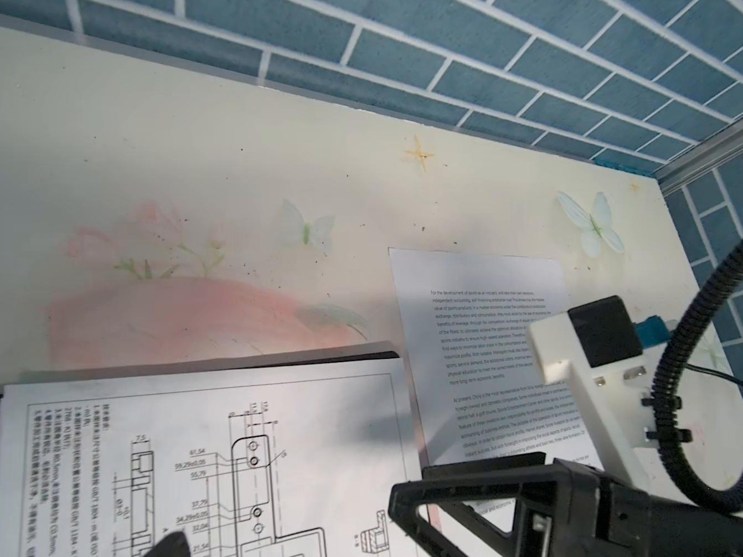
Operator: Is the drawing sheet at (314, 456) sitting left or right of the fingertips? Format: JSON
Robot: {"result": "left"}
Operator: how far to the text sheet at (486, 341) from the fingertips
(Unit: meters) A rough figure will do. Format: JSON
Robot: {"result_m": 0.25}
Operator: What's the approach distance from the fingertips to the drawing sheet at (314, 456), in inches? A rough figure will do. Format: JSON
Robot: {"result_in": 4}
